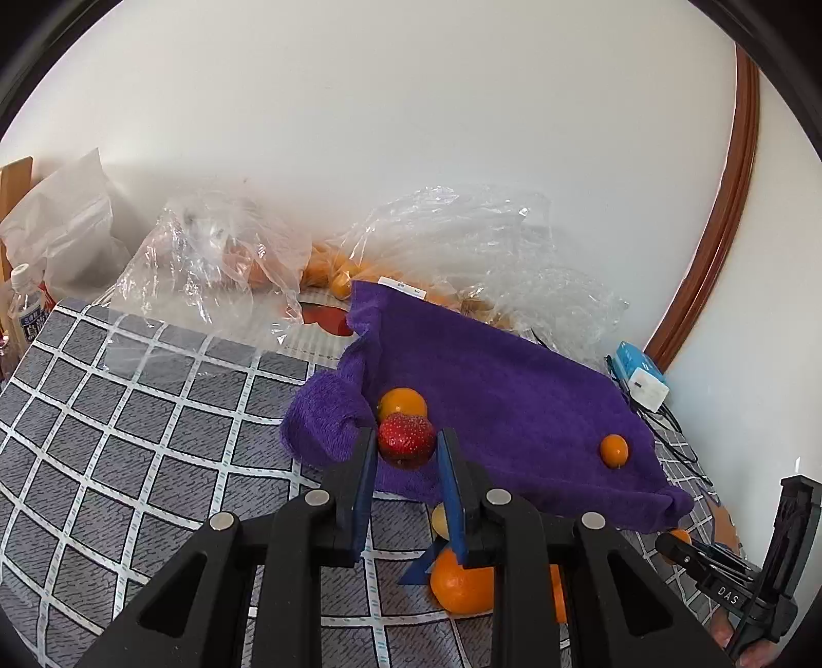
40 mm: is the red strawberry-like fruit wider than that? Yes or no?

no

How far is the grey grid cloth from me, looking through this camera? I need it in millimetres. Roughly is fine.

163 mm

What distance separates the red strawberry-like fruit from the camera? I need it in millimetres. Roughly is fine.

111 mm

how far apart the red strawberry-like fruit @ (406, 441) and the purple towel @ (529, 413)
I need it in millimetres. Roughly is fine.

221 mm

